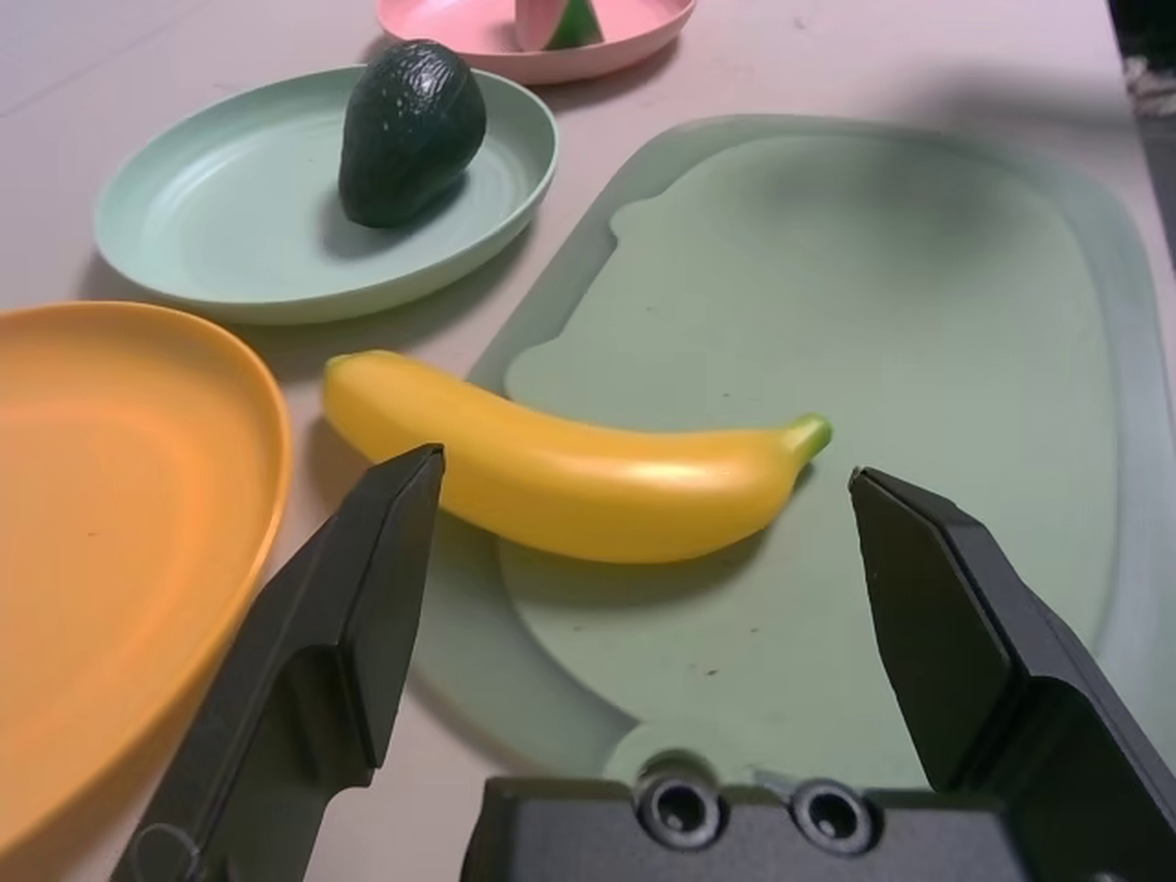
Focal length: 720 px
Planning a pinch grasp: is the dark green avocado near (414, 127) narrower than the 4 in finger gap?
Yep.
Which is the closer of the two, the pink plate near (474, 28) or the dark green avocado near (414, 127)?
The dark green avocado.
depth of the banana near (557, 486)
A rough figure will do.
0.18 m.
